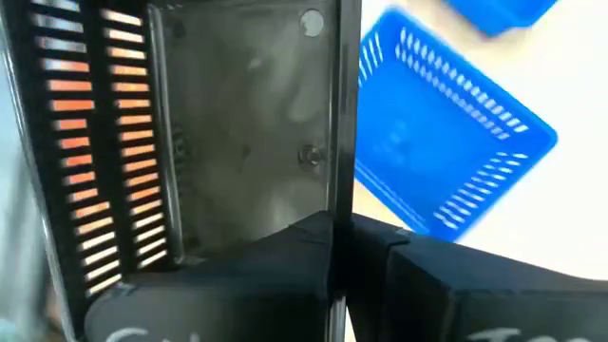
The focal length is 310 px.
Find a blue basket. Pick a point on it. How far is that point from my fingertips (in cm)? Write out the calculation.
Where the fingertips would meet: at (335, 227), depth: about 11.0 cm
Blue basket: at (452, 141), depth: about 27.9 cm
Forward = object depth - fingertip depth = 27.9 - 11.0 = 16.9 cm
Right of the fingertips: about 12.3 cm
Down from the fingertips: about -4.9 cm
Total distance = sqrt(forward^2 + right^2 + down^2) = sqrt(16.9^2 + 12.3^2 + (-4.9)^2) = 21.5 cm
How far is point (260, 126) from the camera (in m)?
0.153
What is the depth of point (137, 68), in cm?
15.6
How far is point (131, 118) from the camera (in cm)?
15.6
